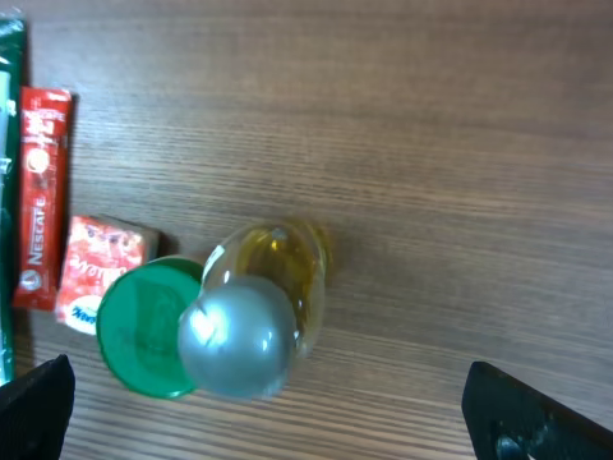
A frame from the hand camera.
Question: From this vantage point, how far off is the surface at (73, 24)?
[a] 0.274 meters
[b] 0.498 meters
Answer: a

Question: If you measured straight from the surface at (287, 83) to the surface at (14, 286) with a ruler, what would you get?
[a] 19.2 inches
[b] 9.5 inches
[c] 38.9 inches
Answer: b

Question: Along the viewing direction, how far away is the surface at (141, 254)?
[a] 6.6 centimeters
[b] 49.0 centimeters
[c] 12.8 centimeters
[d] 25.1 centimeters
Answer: d

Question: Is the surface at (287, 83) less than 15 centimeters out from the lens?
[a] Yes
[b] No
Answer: b

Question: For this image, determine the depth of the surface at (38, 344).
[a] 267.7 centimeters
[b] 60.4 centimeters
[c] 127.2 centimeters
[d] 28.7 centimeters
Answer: d

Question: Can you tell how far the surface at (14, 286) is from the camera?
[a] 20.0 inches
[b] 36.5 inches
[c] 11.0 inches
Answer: c

